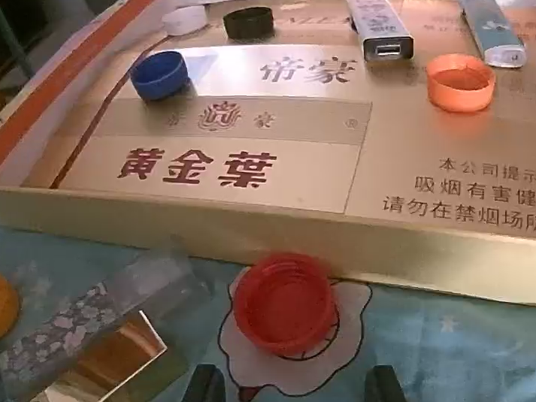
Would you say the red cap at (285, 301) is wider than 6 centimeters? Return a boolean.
False
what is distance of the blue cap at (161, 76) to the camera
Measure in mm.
I'd say 224 millimeters.
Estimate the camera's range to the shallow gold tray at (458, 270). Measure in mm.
Maybe 127 millimeters.
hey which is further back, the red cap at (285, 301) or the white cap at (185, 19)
The white cap is farther.
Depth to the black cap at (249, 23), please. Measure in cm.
I'd say 24.5 centimeters.
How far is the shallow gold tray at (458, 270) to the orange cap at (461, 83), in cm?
The distance is about 10.2 centimeters.
